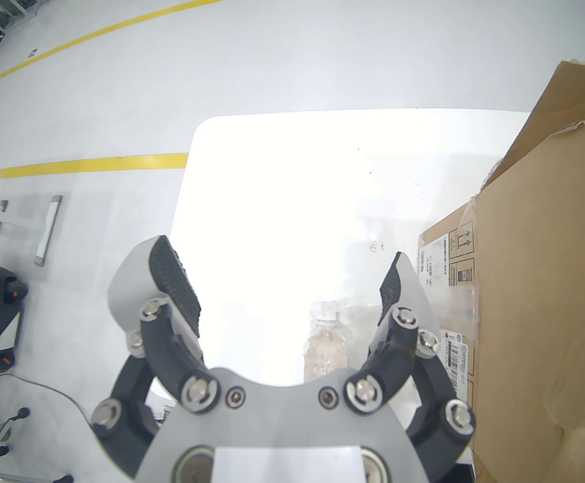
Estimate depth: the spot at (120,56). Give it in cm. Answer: 164.9 cm
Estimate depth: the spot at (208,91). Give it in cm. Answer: 136.9 cm
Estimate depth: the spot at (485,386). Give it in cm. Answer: 15.9 cm
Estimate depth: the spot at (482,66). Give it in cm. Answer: 108.6 cm
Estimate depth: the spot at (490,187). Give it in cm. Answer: 17.3 cm
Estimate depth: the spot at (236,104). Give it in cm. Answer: 130.3 cm
